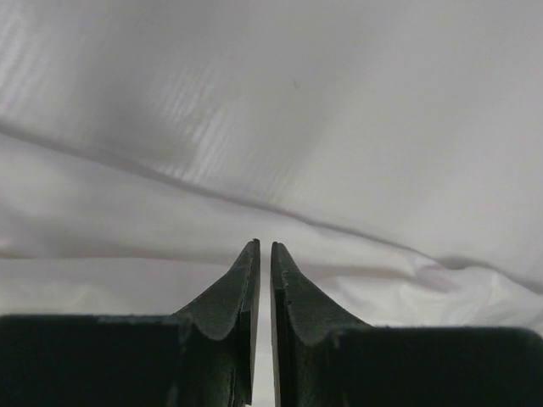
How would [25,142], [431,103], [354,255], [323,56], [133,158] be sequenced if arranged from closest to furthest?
[25,142]
[133,158]
[323,56]
[431,103]
[354,255]

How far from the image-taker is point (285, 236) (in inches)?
9.00

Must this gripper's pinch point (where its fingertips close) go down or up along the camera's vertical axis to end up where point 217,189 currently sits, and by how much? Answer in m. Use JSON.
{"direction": "up", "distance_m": 0.026}

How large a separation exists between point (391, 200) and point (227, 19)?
16.3 centimetres

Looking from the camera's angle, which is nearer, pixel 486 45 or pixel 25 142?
pixel 25 142

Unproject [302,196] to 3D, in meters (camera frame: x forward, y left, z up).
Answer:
(0.221, -0.018, 0.004)

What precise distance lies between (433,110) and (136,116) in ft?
0.605

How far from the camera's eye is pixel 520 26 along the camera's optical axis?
0.792 feet

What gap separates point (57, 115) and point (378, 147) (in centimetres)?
17.6

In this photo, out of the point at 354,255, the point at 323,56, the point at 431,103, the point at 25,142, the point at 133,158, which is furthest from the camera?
the point at 354,255

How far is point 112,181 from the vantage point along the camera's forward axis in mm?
167

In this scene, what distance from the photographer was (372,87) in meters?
0.210

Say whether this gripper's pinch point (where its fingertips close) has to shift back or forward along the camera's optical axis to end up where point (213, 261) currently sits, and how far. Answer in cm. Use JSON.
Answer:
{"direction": "forward", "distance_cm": 6.3}

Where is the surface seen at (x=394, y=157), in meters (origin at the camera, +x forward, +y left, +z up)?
(0.242, -0.081, 0.030)

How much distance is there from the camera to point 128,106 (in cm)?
15.7

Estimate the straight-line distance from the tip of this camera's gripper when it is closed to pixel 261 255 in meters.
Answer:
0.077

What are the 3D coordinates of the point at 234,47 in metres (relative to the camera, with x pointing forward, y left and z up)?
(0.166, 0.017, 0.071)

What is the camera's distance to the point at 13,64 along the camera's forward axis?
5.25 inches

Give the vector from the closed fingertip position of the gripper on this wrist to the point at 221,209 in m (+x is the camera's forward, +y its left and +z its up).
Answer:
(0.051, 0.024, 0.016)

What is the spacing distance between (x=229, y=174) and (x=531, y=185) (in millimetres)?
299

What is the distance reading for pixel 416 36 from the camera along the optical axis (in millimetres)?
208

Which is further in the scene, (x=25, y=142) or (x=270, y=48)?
(x=270, y=48)

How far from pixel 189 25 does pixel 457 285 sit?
32.9cm

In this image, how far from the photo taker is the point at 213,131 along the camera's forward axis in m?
0.179

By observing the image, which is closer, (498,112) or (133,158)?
(133,158)

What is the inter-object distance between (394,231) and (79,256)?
210 millimetres

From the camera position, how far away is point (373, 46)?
198 mm
